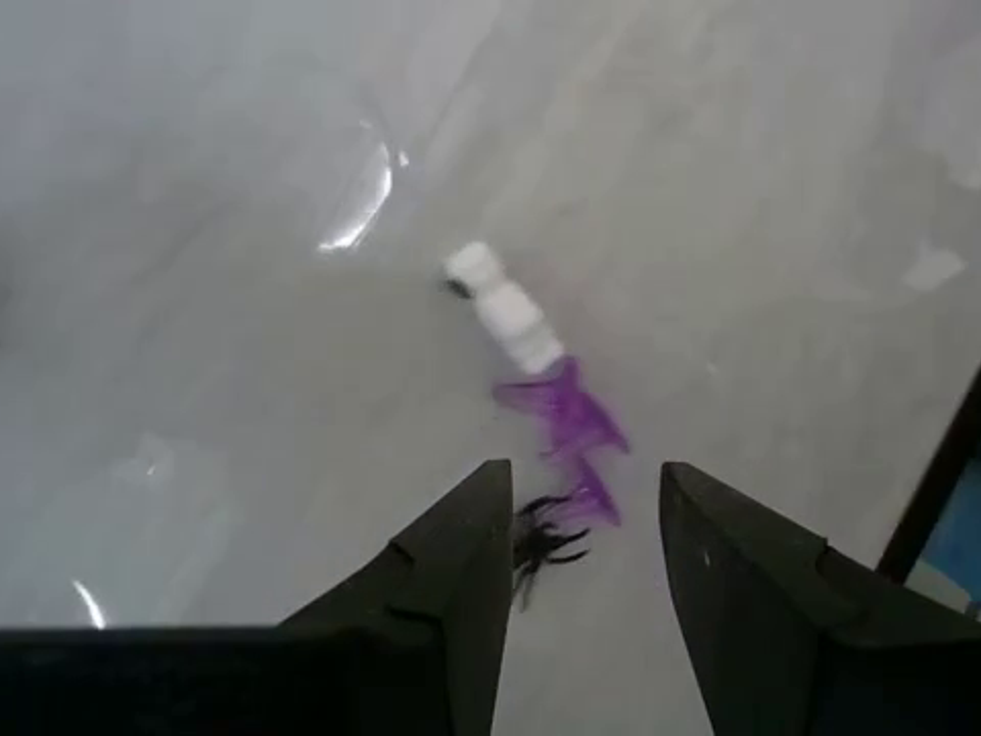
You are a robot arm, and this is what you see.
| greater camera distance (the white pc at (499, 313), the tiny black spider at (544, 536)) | tiny black spider |
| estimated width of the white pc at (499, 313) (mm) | 13 |
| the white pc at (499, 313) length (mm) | 37 |
